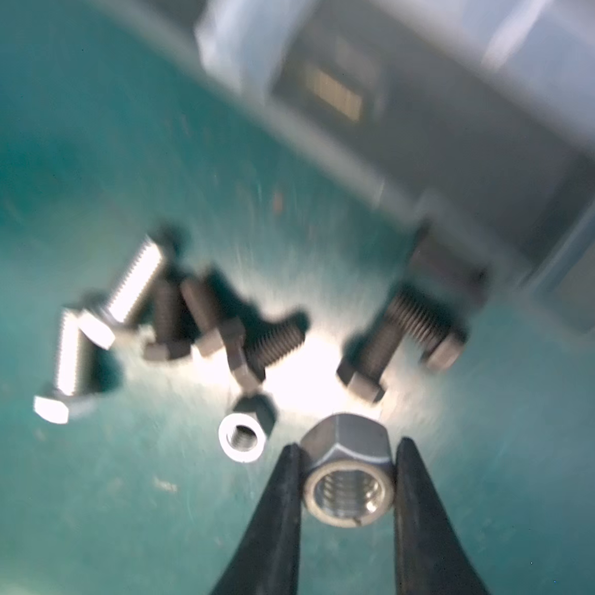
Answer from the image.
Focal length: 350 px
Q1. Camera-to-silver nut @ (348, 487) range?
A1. It's roughly 0.091 meters from the lens.

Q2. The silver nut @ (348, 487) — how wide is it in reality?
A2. Maybe 0.022 meters.

